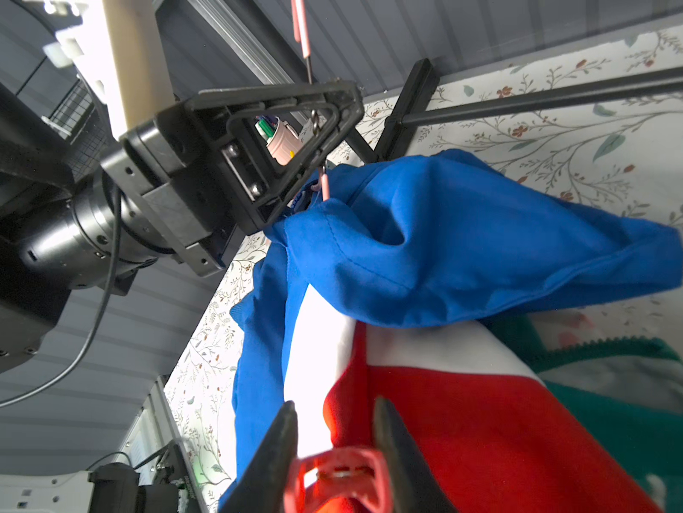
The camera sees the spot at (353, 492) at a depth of 7.8 cm.
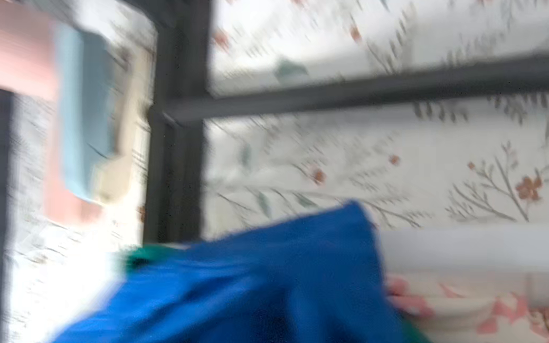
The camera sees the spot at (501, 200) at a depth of 18.3 cm.
